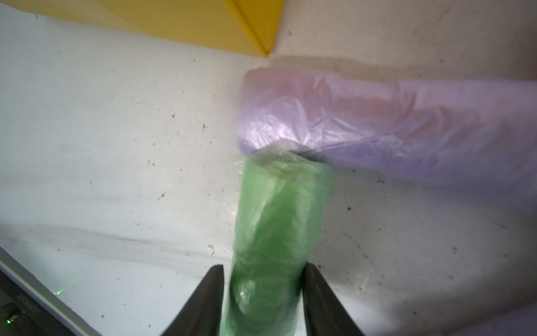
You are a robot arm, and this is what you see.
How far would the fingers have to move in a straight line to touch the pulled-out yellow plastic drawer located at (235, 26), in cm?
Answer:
10.5
